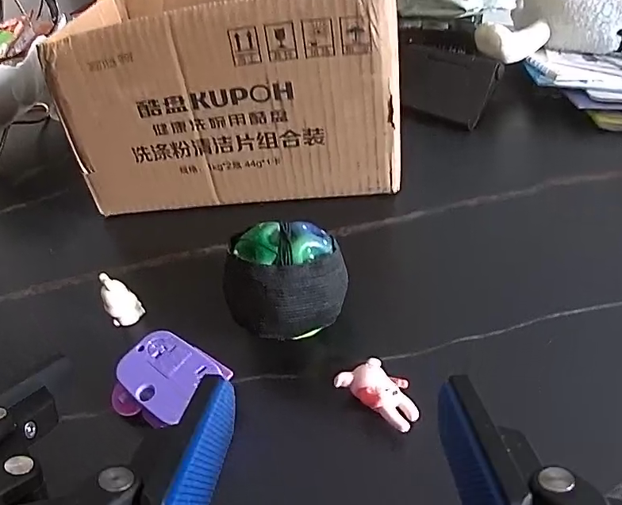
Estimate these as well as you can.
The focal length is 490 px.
Q1. How much farther away does pixel <178, 57> sit than pixel <271, 484>? Tell me briefly.
A1. It's 2.9 in farther away.

Q2. Looking at this photo, is pixel <542, 148> farther from the camera than pixel <337, 369>?
A2. yes

Q3. From the camera, how far is pixel <180, 20>? Tell me briefly.
A3. Maybe 10.1 in.

Q4. Checking: how far is pixel <2, 281> from my camera right now? Tell me briefly.
A4. I'd estimate 13.0 in.

Q5. Estimate the real-world distance between pixel <180, 20> and pixel <255, 491>. Tell me briefly.
A5. roughly 10.0 in

Q6. Distance from pixel <271, 484> to pixel <337, 369>? Tell me briefly.
A6. 2.7 in

